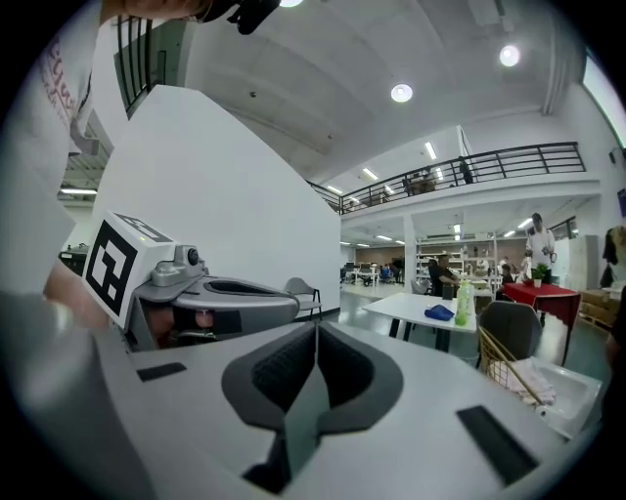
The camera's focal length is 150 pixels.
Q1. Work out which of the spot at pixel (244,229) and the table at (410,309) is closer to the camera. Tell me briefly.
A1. The table at (410,309) is closest.

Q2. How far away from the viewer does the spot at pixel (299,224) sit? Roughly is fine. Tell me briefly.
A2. 2.4 meters or so.

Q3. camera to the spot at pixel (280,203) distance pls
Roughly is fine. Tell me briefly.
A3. 2.2 meters or so.

